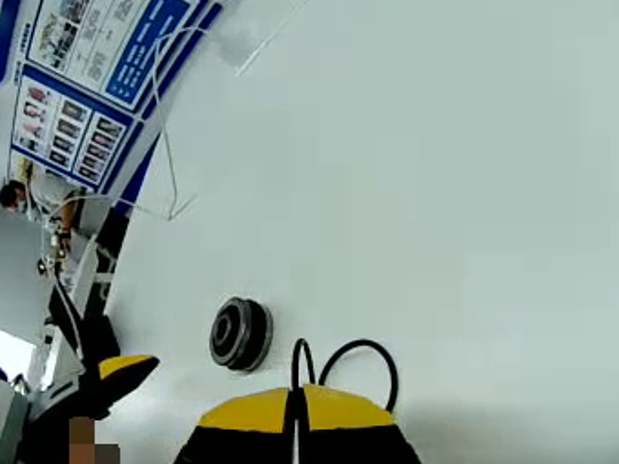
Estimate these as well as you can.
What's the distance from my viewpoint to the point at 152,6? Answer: Roughly 194.1 cm.
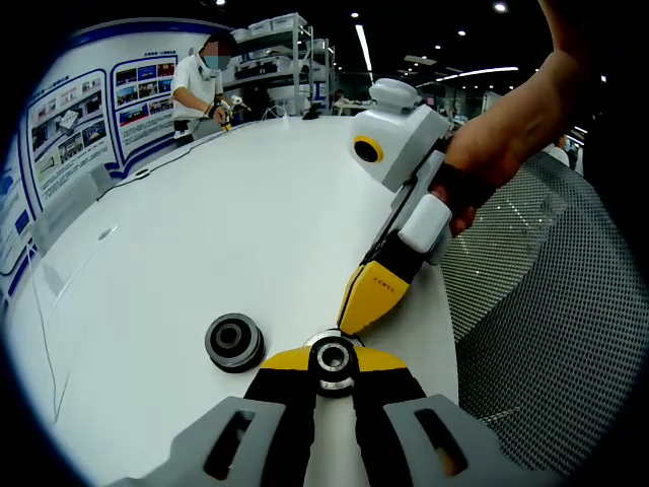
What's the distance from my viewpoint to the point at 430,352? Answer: Roughly 13.5 cm.
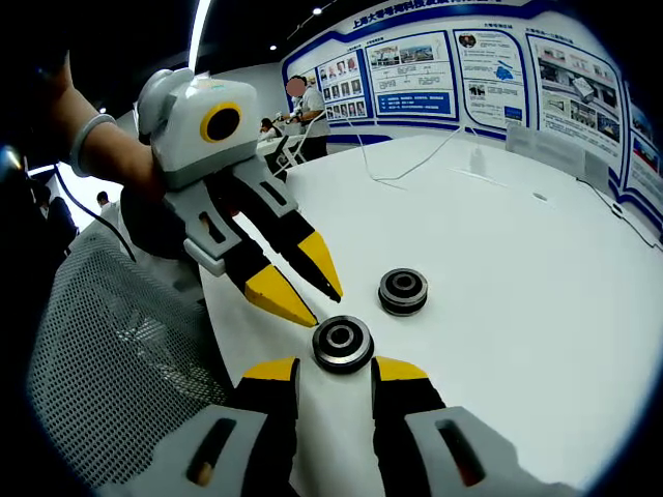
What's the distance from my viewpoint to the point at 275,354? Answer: Roughly 16.1 cm.
